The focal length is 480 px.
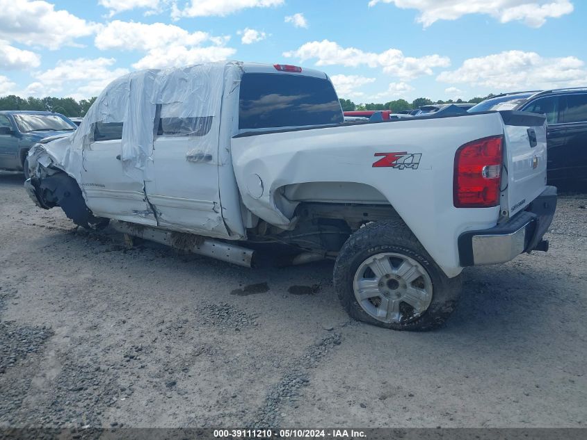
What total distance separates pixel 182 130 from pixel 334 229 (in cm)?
177

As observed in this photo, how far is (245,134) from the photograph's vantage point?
3.98 m

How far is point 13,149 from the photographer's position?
11.2 metres

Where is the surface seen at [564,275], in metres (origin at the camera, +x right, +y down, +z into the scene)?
(2.59, 0.53, 4.59)

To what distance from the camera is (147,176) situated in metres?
4.89

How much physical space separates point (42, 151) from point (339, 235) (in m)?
4.53

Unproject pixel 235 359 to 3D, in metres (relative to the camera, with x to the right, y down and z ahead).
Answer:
(-0.40, 0.96, 3.30)

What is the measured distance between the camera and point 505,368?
10.0 ft

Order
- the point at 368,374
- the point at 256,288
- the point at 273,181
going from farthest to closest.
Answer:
the point at 256,288 > the point at 273,181 > the point at 368,374

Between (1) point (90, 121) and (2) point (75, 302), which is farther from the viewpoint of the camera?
(1) point (90, 121)

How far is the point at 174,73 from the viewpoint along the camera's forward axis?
4.77 m

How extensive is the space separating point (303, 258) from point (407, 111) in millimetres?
17296

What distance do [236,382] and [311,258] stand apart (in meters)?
1.65

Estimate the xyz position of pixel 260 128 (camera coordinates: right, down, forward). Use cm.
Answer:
(-31, -86, 447)

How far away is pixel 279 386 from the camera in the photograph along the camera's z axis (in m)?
2.94

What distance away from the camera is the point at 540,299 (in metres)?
4.07

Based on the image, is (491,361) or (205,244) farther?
(205,244)

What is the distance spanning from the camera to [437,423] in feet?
8.33

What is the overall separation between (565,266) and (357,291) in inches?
100

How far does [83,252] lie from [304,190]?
3473mm

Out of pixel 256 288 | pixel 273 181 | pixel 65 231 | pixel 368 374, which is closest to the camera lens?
pixel 368 374

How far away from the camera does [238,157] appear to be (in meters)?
4.02

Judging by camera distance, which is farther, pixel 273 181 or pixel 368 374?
pixel 273 181
